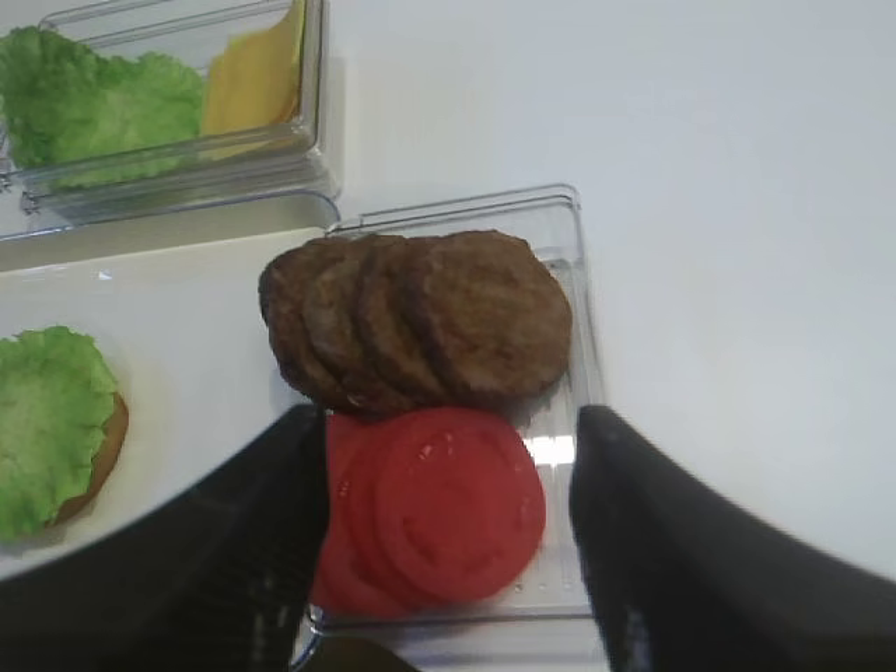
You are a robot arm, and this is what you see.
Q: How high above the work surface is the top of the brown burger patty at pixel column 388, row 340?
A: approx. 73 millimeters
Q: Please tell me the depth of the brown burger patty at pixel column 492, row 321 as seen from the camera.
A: approx. 321 millimeters
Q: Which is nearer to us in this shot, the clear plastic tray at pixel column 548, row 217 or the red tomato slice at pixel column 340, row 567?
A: the red tomato slice
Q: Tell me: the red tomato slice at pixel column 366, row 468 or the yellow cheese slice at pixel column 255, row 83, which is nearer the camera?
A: the red tomato slice
